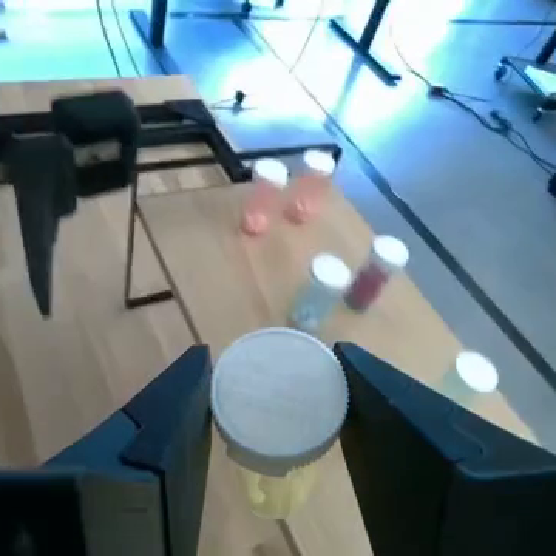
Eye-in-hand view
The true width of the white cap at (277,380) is 1 inch.
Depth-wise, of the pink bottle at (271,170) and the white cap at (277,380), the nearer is the white cap.
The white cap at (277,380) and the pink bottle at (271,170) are 12 inches apart.
